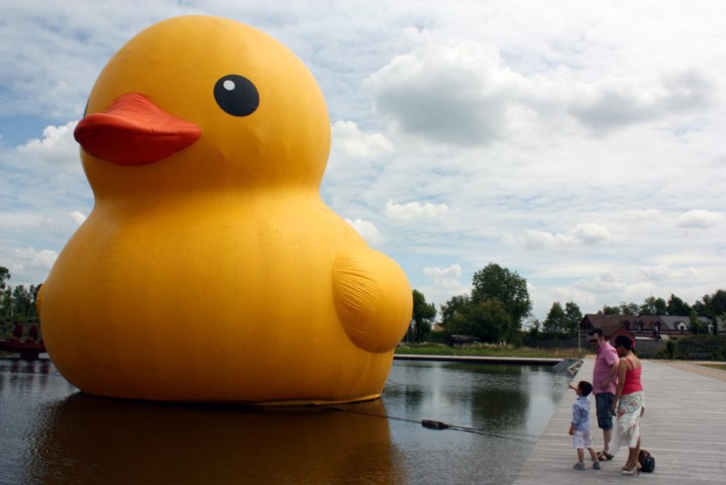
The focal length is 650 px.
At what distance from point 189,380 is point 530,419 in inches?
197

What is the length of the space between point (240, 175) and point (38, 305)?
190 inches

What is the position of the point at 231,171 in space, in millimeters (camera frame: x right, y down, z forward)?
(-1924, -1043, 9510)

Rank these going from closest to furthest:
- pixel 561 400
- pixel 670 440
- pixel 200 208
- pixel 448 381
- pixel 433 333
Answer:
pixel 670 440, pixel 200 208, pixel 561 400, pixel 448 381, pixel 433 333

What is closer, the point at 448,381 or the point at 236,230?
the point at 236,230

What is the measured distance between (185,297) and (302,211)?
7.21 feet

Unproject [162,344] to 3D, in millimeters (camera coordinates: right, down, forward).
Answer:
(-2719, 1374, 8782)

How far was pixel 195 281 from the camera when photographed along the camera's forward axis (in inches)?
345

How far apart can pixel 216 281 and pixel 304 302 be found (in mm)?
1226

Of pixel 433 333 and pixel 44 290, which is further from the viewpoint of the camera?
pixel 433 333

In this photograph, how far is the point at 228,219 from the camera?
9.28m

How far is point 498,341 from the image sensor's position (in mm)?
54204

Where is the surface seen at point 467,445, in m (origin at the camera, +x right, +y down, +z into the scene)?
(1.18, 2.30, 7.36)

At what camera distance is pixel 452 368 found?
75.4 feet

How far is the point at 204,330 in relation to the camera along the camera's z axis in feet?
28.6

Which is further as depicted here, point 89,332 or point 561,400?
point 561,400

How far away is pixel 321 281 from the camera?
919 cm

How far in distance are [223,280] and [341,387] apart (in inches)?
96.6

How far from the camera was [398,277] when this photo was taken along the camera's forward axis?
970 cm

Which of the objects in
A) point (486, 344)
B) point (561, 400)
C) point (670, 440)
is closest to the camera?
point (670, 440)

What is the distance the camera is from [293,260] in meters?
9.09

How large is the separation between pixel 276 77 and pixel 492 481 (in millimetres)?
6651

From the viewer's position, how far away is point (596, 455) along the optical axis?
6083 millimetres
